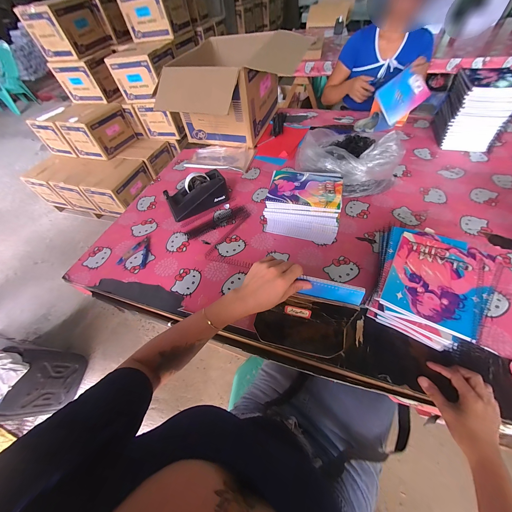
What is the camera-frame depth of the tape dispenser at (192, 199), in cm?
72.5
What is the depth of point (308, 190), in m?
0.60
